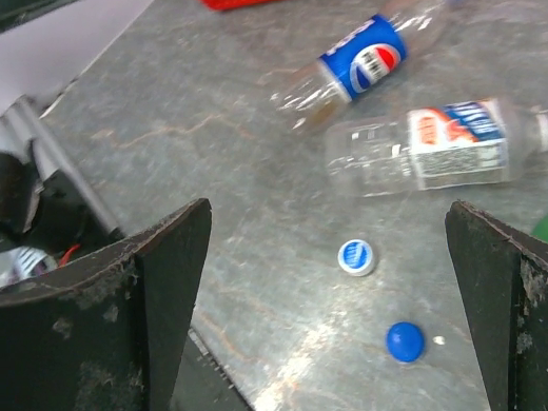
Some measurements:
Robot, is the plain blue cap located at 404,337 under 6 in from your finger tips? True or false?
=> False
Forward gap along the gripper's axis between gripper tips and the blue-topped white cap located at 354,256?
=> 8.5 cm
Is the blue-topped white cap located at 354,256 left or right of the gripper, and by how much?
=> Right: 2.2 cm
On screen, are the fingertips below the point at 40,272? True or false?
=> False
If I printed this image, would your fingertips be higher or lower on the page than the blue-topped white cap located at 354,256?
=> Higher
